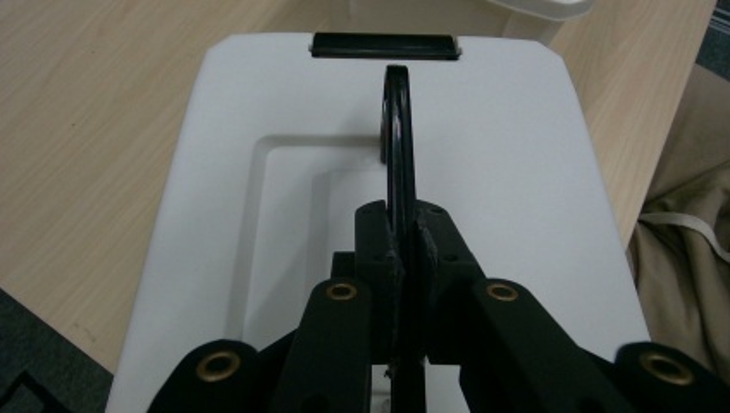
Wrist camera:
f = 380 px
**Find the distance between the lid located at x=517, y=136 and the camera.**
6.4 in.

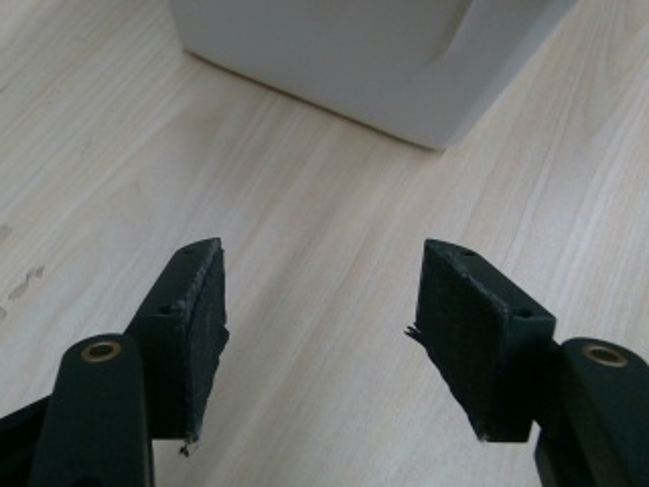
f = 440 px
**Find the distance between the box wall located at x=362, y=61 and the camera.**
7.2 in.

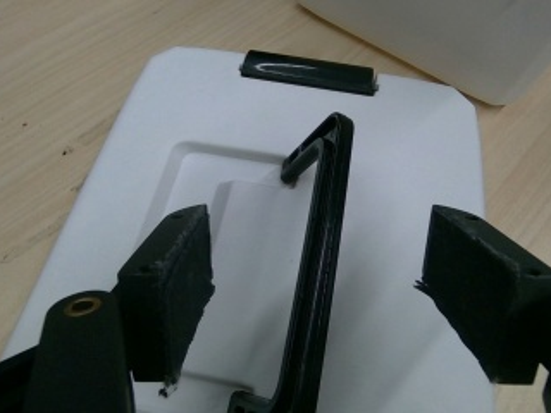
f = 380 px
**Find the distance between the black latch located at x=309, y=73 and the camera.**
7.3 in.

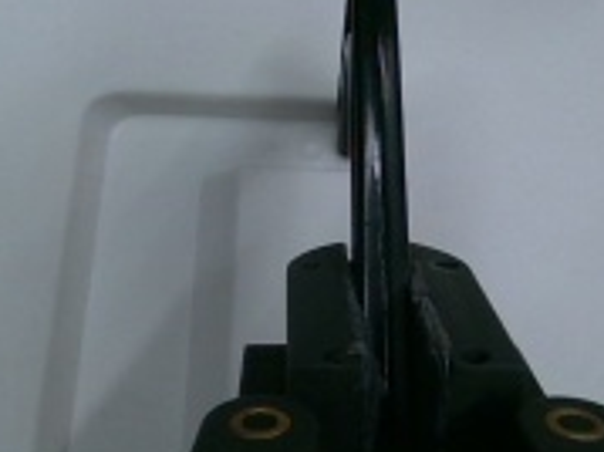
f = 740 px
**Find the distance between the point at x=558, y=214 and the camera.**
6.2 in.

